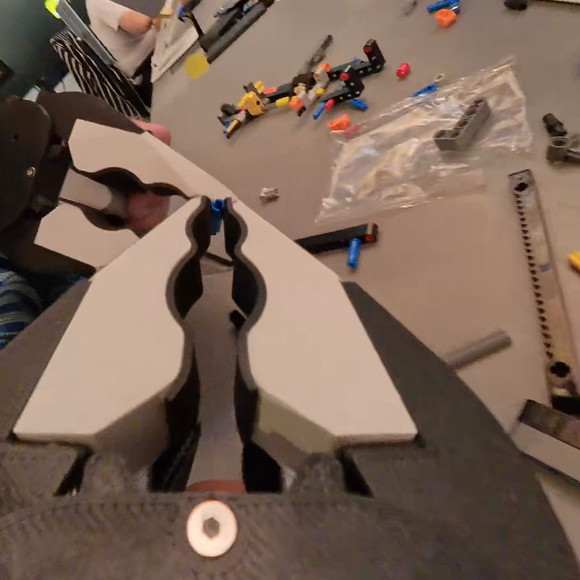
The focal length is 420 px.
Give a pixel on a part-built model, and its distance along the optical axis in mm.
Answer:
(306,89), 361 mm

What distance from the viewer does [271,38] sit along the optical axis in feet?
1.75

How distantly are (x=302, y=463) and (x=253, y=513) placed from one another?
0.069 ft

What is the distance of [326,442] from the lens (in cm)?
6.9

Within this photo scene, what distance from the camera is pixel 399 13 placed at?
358 millimetres

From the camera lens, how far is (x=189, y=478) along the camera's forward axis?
0.700 feet

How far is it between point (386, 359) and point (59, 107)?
202 millimetres

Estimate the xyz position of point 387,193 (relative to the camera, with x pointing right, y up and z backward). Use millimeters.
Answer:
(52, 56, -243)

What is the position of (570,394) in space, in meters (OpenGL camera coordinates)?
(0.080, -0.029, -0.144)

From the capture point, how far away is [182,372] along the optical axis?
0.240 feet

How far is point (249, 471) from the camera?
0.20 meters

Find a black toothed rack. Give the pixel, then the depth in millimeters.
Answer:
[536,282], 166 millimeters

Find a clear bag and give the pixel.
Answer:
(419, 154)

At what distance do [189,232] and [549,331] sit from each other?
0.12 meters

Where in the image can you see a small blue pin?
(218, 205)

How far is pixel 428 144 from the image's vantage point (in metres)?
0.24

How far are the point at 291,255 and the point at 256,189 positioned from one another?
243 millimetres

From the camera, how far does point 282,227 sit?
0.29 meters
